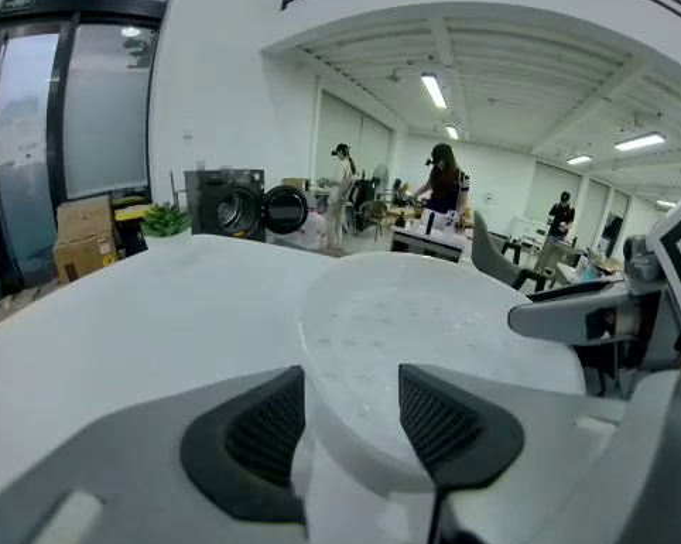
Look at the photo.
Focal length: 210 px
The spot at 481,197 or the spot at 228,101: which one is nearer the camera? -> the spot at 228,101
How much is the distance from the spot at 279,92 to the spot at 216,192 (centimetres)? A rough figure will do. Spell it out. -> one hundred ninety centimetres
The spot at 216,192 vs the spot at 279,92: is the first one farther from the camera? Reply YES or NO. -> NO
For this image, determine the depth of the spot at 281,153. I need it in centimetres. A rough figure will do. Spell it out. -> two hundred seventy-three centimetres
